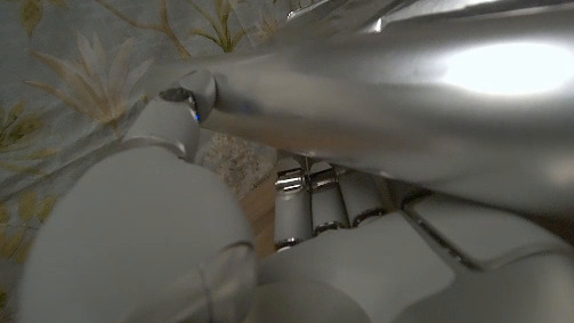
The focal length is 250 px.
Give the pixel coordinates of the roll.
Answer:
[451, 90]

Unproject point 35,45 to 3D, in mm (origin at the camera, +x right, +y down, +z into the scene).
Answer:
(-277, -118, 294)

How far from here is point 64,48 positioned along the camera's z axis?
1.016 feet

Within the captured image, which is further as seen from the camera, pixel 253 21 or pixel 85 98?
pixel 253 21

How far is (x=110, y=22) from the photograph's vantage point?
340mm

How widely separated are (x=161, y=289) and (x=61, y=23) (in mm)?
394

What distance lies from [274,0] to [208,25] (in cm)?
17.3

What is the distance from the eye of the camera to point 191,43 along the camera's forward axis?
0.409m

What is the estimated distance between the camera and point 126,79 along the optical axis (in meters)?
0.351

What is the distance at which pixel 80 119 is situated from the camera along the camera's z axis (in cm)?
32.1

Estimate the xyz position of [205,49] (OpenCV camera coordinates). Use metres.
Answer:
(-0.132, -0.168, 0.424)

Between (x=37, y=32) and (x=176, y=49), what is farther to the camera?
(x=176, y=49)

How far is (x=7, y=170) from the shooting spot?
0.937ft

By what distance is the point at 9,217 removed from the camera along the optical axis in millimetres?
290

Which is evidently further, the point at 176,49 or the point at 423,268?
the point at 176,49

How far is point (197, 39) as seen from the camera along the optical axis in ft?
1.368

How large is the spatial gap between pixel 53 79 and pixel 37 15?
0.063 meters

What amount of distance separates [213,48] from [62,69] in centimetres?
20.3
